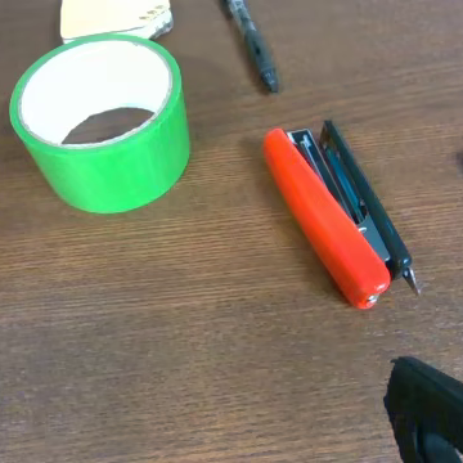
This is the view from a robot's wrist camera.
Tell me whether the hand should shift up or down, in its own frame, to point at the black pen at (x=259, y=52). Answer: Up.
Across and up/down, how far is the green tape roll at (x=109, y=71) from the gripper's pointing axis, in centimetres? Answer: Left: 4.8 cm, up: 4.9 cm.
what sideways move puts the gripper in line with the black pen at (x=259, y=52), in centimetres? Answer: Right: 4.6 cm.
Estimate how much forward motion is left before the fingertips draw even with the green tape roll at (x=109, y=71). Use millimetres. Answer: 193 mm.
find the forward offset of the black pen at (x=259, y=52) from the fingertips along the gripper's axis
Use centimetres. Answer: 23.5 cm.
